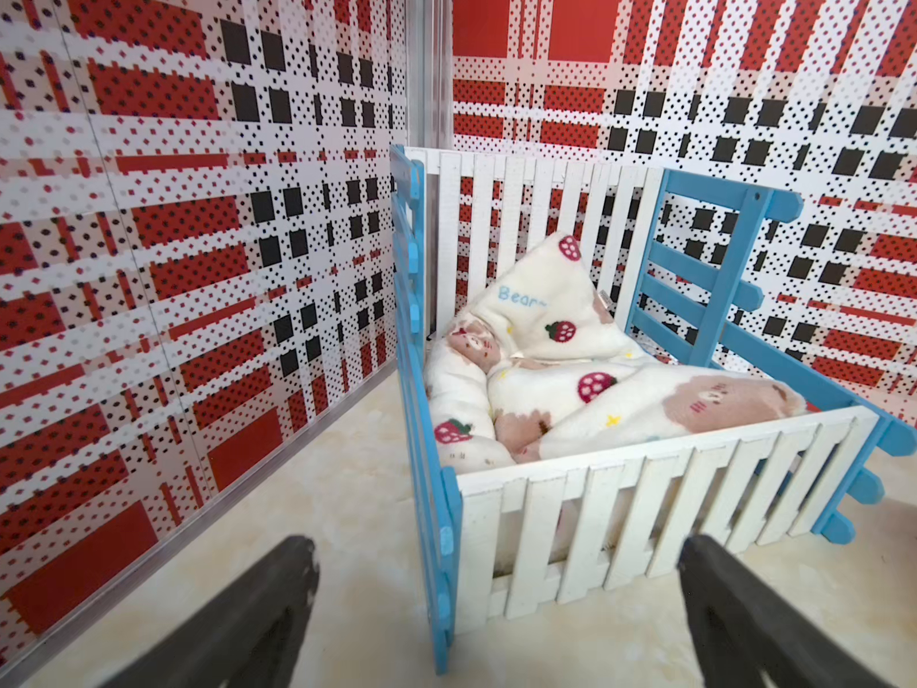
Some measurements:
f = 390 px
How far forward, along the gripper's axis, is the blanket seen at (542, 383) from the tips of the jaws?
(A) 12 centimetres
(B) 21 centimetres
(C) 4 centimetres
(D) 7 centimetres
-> B
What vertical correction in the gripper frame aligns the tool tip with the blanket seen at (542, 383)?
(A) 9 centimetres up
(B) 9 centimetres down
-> B
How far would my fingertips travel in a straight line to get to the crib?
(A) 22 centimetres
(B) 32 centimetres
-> A
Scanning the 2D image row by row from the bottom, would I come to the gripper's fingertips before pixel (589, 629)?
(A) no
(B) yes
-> A
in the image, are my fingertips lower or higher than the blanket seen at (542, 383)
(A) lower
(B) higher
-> A
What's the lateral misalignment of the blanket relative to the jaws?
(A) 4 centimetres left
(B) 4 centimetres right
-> B
